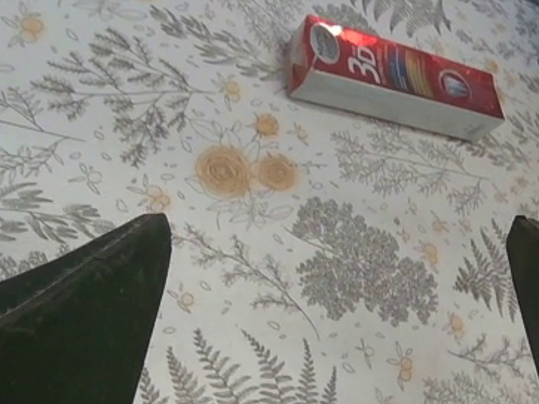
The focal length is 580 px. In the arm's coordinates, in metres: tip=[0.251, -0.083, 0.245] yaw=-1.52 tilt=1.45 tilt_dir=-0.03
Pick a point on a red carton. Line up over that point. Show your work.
Red carton: at (345, 67)
Where the gripper would land: (120, 378)
Gap right in the image ~ 0.115 m
Gap up in the image ~ 0.238 m
Image right, in the arm's axes = (cos(yaw), sin(yaw)) = (cos(-1.52), sin(-1.52)) = (0.051, -0.999)
Image up, in the arm's axes = (-sin(yaw), cos(yaw)) = (0.999, 0.051)
Move = gap right * image right + gap up * image up = 0.115 * (0.051, -0.999) + 0.238 * (0.999, 0.051) = (0.244, -0.103) m
Goal = tip + move = (0.251, -0.083) + (0.244, -0.103) = (0.495, -0.186) m
Length of the move = sqrt(0.244**2 + (-0.103)**2) = 0.265 m
Lined up to begin with (within 0.02 m)? 0.265 >= 0.02, so no
